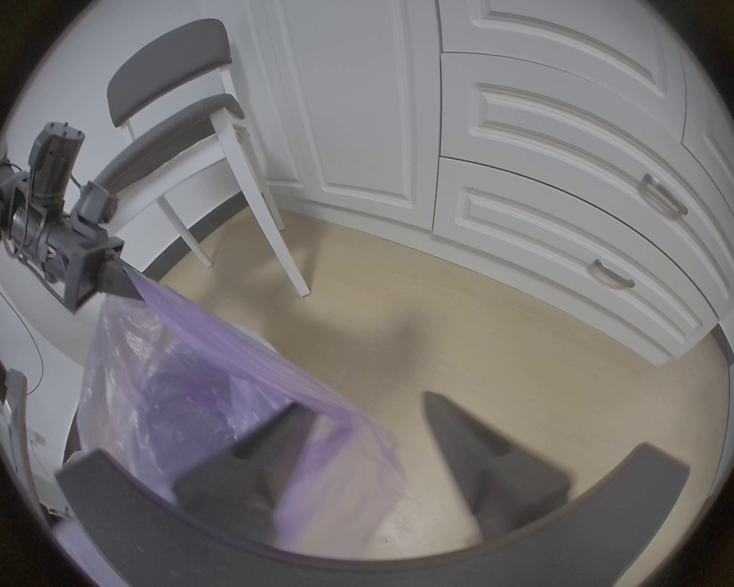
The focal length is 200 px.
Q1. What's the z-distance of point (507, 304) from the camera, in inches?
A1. 15.8 in.

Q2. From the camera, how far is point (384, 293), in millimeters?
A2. 468 mm.

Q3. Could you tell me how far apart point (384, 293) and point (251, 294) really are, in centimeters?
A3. 38.0 cm.

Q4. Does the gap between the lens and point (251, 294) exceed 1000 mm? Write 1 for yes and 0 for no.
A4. 0

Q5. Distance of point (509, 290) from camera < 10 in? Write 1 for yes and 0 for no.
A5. 0

